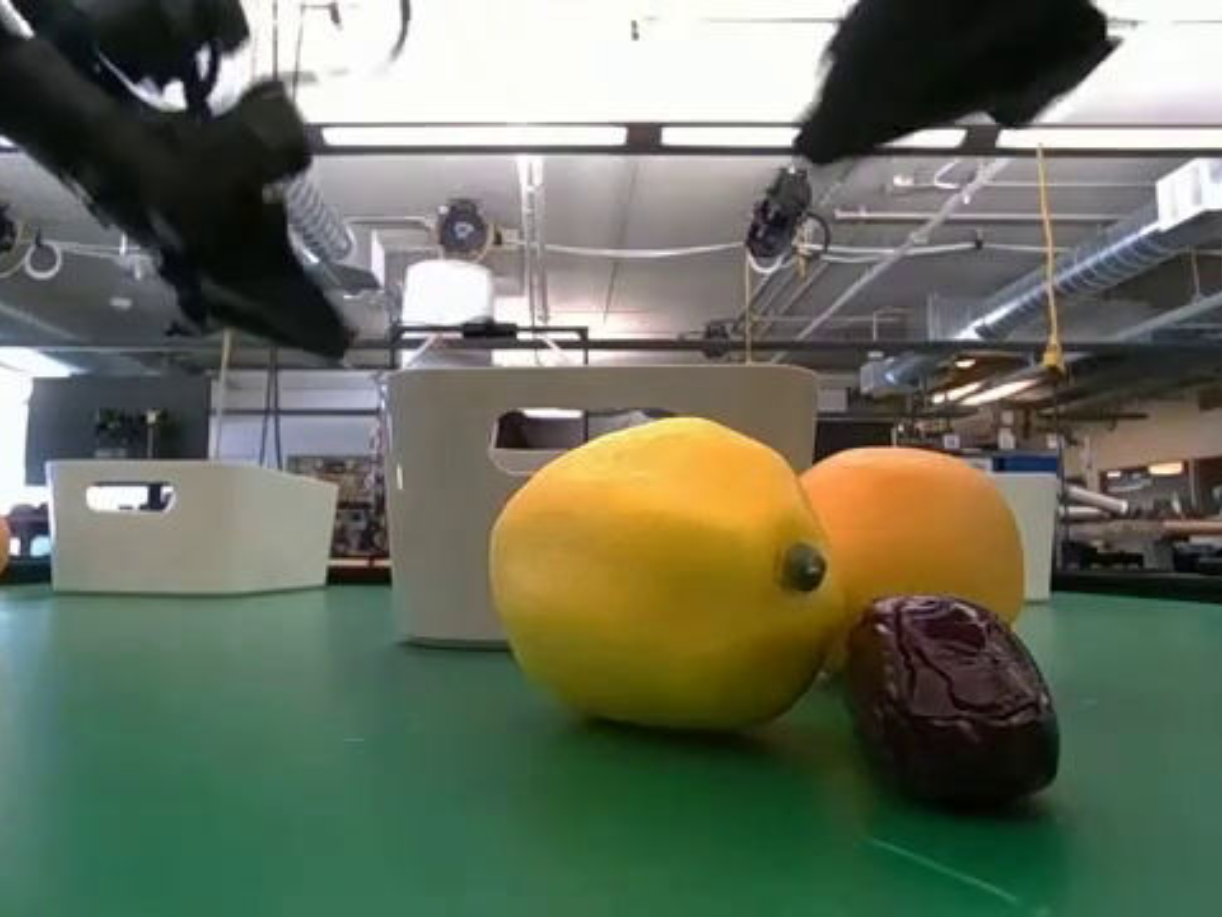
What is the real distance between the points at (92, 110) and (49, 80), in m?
0.023
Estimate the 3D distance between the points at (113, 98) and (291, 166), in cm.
9.3
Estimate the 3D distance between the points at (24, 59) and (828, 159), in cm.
39.3
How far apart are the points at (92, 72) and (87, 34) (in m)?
0.021
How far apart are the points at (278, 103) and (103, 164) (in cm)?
9.1
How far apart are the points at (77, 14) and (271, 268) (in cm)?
15.6
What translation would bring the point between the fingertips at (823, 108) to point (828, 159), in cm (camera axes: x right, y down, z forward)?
0.7, 0.4, 1.6
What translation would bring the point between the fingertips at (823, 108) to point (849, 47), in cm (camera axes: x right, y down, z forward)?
-0.3, -0.2, -2.1
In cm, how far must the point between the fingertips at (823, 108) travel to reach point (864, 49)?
2.2
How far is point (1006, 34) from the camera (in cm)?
18.5
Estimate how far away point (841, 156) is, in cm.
18.6
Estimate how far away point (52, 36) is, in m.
0.405
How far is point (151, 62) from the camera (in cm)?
42.0
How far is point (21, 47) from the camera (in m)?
0.393
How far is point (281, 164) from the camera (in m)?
0.459
